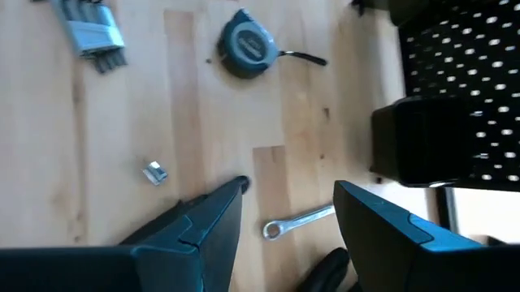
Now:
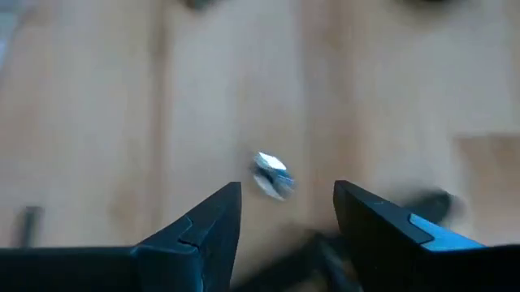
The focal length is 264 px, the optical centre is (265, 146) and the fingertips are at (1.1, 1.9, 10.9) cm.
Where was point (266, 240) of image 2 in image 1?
[152, 207]
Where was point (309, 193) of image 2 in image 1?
[176, 180]
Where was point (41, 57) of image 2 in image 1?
out of view
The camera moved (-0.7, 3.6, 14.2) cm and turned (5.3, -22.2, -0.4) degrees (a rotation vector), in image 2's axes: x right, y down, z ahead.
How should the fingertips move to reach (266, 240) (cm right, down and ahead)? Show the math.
Same point in image 1: (152, 207)
Lens distortion: small, but there's too little parallax to triangulate reliably
Depth ≈ 14.1 cm
Right of the camera = (x - centre x) · depth / focal length = (266 - 265) · 14.1 / 264 = 0.1 cm
Down from the camera = (y - centre y) · depth / focal length = (240 - 146) · 14.1 / 264 = 5.0 cm
Offset = (right, down, depth) - fingertips = (0.1, 5.0, 14.1) - (1.1, 1.9, 10.9) = (-1.0, 3.1, 3.2) cm
Between the fingers? no
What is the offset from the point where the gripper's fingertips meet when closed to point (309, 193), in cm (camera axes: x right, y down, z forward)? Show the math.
Same point in image 1: (176, 180)
Lens distortion: small
Corrected for the turn = (176, 180) rotated by (-5.3, 22.2, 0.4) degrees = (281, 203)
Parallax in x = 281 - 309 = -28 px
Pixels from centre = 281 - 265 = 16 px
Depth = (focal length · move right - pixels from centre · move ahead) / parallax = (264 · (-0.7) - 16 · 14.2) / (-28) = (-184.8 - 227.2) / (-28) = -412 / (-28) = 14.7 cm
Right of the camera = (x - centre x) · depth / focal length = (309 - 265) · 14.7 / 264 = 2.4 cm
Down from the camera = (y - centre y) · depth / focal length = (193 - 146) · 14.7 / 264 = 2.6 cm
Offset = (right, down, depth) - fingertips = (2.4, 2.6, 14.7) - (1.1, 1.9, 10.9) = (1.3, 0.7, 3.8) cm
Between the fingers? no
